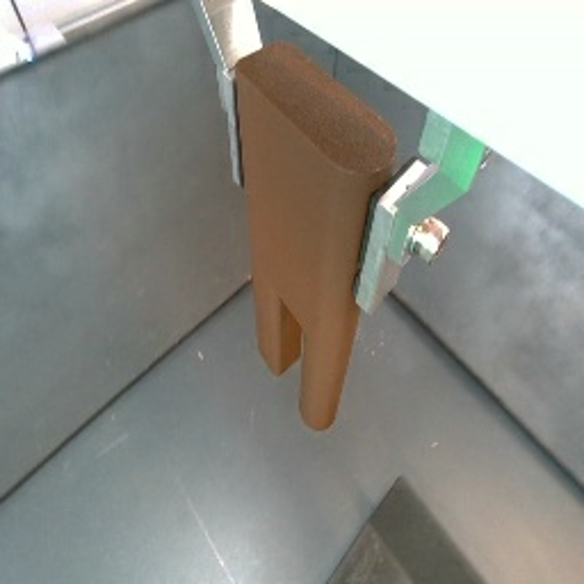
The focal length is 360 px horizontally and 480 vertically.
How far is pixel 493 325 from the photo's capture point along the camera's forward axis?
32.9 cm

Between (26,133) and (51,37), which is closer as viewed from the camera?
(26,133)

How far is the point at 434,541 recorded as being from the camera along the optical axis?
0.842 feet

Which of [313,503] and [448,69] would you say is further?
[313,503]

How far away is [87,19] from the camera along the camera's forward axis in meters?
0.660

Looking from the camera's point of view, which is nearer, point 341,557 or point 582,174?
point 582,174

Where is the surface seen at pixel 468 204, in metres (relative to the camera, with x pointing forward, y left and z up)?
(0.342, -0.177, 0.065)

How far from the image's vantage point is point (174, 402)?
1.099ft

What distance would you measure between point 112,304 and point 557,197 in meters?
0.398

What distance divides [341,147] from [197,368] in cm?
27.8

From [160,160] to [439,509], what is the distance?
0.336m

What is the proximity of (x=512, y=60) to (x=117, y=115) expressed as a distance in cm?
32.3

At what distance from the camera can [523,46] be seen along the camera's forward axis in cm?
6.0

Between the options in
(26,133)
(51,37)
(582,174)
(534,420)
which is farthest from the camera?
(51,37)

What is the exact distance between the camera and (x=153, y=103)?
0.325m

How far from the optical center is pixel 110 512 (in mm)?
293

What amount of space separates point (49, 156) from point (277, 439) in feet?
0.858

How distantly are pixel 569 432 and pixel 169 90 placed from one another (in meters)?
0.418

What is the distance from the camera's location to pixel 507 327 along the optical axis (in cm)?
32.4

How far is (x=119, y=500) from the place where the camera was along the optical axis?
0.297 metres

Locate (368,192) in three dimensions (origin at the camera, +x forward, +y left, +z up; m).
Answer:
(0.107, -0.025, 0.023)

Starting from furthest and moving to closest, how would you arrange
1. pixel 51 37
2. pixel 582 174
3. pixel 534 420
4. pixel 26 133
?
pixel 51 37, pixel 534 420, pixel 26 133, pixel 582 174

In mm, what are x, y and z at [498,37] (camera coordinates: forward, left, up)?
(62, -37, 34)
